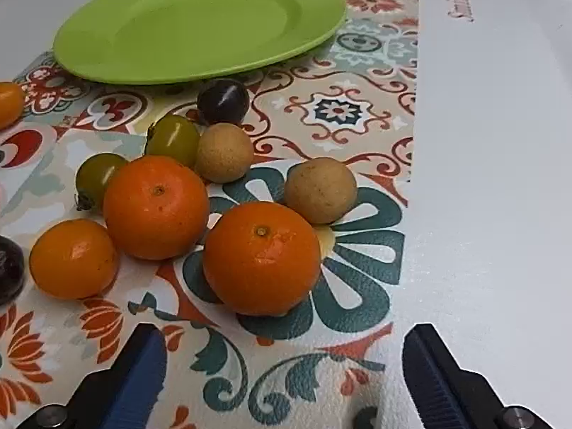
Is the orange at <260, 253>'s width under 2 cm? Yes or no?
no
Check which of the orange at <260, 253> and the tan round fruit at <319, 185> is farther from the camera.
Of the two, the orange at <260, 253> and the tan round fruit at <319, 185>, the farther is the tan round fruit.
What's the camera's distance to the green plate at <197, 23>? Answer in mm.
The z-distance from the camera to the green plate at <197, 23> is 314 mm.
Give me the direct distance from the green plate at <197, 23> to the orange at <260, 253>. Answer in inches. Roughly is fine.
Straight-line distance, the green plate at <197, 23> to the orange at <260, 253>: 10 in.
